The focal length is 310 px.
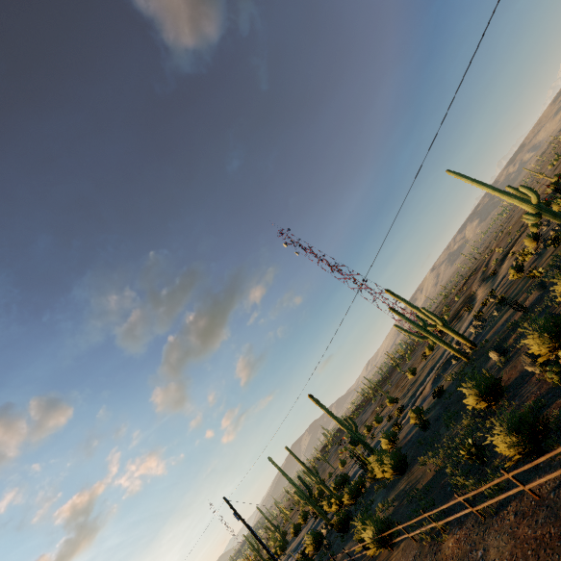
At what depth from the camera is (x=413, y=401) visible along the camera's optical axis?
41.3m

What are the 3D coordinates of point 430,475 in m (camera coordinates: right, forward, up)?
(8.66, 17.67, -11.22)

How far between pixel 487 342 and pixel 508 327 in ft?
11.3

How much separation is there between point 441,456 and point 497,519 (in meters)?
8.87

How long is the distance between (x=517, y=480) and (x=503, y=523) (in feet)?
5.31

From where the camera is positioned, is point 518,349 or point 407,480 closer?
point 518,349

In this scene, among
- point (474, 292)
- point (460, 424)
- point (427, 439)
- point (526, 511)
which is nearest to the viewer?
point (526, 511)

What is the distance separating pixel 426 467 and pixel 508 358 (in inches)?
334

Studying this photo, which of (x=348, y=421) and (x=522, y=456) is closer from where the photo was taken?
(x=522, y=456)

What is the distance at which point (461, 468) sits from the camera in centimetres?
1472

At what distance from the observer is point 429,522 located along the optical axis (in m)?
13.7

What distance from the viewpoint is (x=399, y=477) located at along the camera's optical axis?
22596 millimetres

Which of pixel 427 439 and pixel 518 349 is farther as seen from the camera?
pixel 427 439

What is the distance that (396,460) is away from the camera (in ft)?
72.7

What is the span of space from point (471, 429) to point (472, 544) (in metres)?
7.83

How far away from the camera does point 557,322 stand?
506 inches

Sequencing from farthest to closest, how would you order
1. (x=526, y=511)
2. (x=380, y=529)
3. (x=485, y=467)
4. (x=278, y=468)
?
(x=278, y=468)
(x=380, y=529)
(x=485, y=467)
(x=526, y=511)

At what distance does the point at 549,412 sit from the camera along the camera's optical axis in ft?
36.1

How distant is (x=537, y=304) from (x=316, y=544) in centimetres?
2816

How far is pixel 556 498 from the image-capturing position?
26.1ft

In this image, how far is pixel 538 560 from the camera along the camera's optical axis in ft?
23.5

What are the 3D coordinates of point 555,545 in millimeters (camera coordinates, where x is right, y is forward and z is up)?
(6314, 7011, -6057)

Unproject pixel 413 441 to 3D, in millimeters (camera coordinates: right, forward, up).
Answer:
(11224, 25859, -13514)
